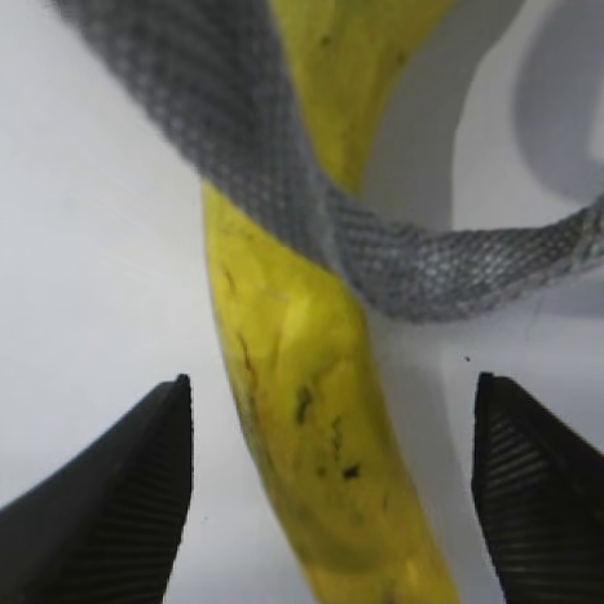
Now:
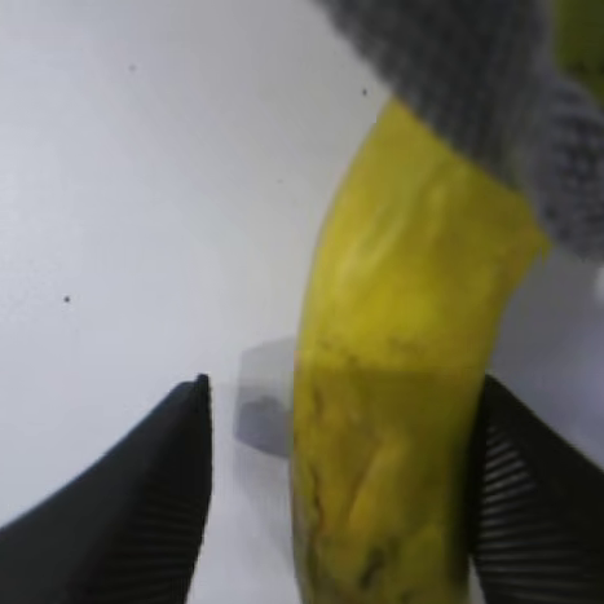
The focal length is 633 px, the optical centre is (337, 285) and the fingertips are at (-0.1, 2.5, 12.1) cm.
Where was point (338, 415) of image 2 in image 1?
[247, 286]
